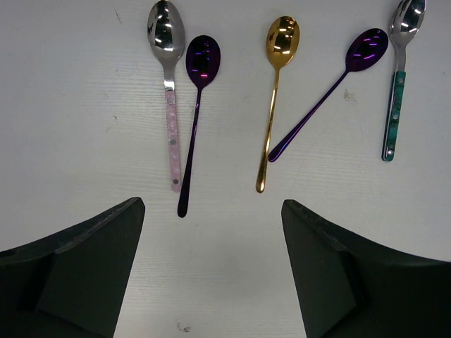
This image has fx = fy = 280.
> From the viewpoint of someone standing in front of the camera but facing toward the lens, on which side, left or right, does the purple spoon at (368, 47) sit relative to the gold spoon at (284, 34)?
Left.
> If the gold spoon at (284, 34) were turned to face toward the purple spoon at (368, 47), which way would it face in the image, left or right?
Right.
